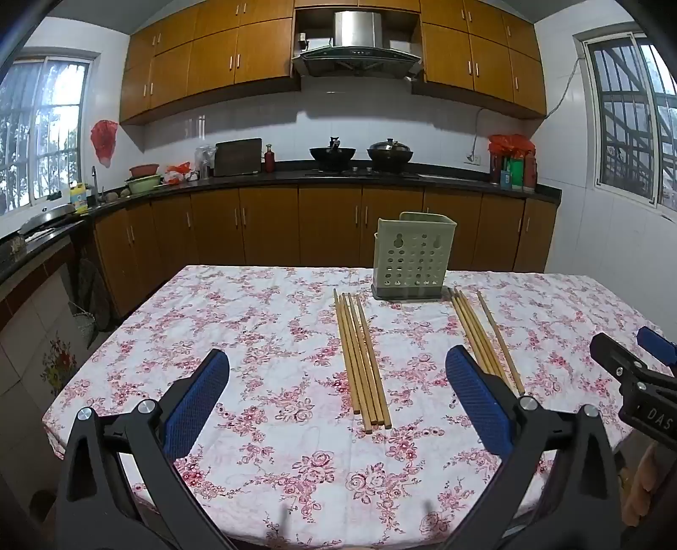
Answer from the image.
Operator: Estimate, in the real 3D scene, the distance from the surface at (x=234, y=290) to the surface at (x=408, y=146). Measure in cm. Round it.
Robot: 192 cm.
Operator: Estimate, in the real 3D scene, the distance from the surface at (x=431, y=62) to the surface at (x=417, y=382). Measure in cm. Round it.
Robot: 198 cm.
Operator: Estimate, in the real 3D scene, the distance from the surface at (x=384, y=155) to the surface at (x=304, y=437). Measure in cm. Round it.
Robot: 171 cm.
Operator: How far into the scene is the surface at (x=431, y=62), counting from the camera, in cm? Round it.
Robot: 128 cm.
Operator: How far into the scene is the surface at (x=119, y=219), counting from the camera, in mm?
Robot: 1216 mm.
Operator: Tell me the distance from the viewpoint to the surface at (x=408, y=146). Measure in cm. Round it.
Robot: 188 cm.
